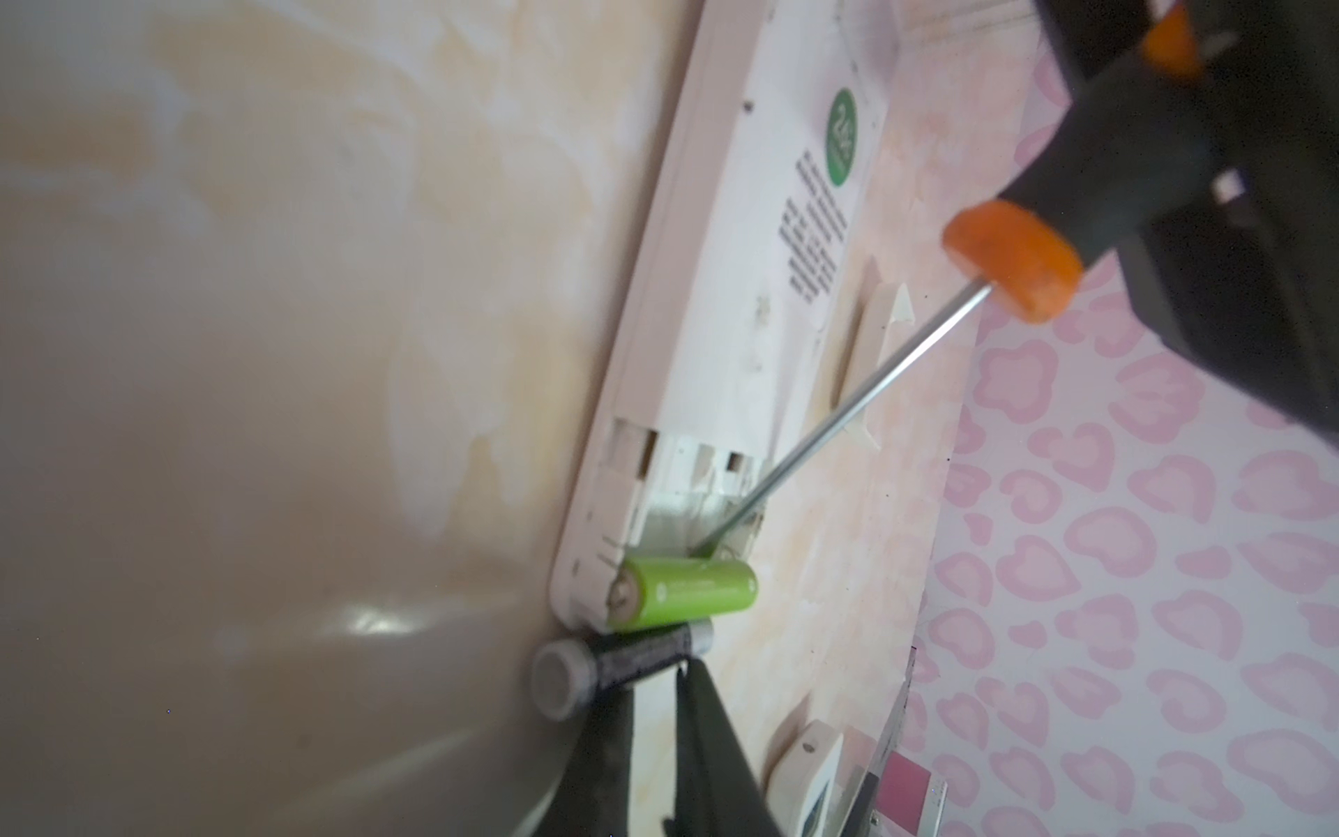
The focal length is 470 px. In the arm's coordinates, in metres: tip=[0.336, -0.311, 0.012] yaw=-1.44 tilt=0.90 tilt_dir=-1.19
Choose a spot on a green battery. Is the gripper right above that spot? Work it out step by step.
Green battery: pixel (690, 590)
Going straight down, the gripper lands at: (625, 674)
Error right in the picture ≈ -0.001 m
Error up in the picture ≈ 0.026 m
Picture right, in the arm's axes = (cos(yaw), sin(yaw)) = (cos(-1.44), sin(-1.44)) = (0.130, -0.991)
Picture up, in the arm's axes = (-sin(yaw), cos(yaw)) = (0.991, 0.130)
Move = error right × picture right + error up × picture up = -0.001 × (0.130, -0.991) + 0.026 × (0.991, 0.130) = (0.026, 0.004) m
Goal = tip + move = (0.336, -0.311) + (0.026, 0.004) = (0.362, -0.307) m
Distance to move = √(0.026² + 0.004²) = 0.026 m
Lined up (within 0.02 m)? 0.026 ≥ 0.02, so no
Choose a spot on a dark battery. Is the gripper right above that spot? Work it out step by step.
Dark battery: pixel (624, 662)
Going straight down, the gripper lands at: (625, 674)
Error right in the picture ≈ -0.012 m
Error up in the picture ≈ 0.018 m
Picture right, in the arm's axes = (cos(yaw), sin(yaw)) = (cos(-1.44), sin(-1.44)) = (0.130, -0.991)
Picture up, in the arm's axes = (-sin(yaw), cos(yaw)) = (0.991, 0.130)
Move = error right × picture right + error up × picture up = -0.012 × (0.130, -0.991) + 0.018 × (0.991, 0.130) = (0.016, 0.014) m
Goal = tip + move = (0.336, -0.311) + (0.016, 0.014) = (0.352, -0.297) m
Distance to move = √(0.016² + 0.014²) = 0.021 m
Lined up (within 0.02 m)? 0.021 ≥ 0.02, so no
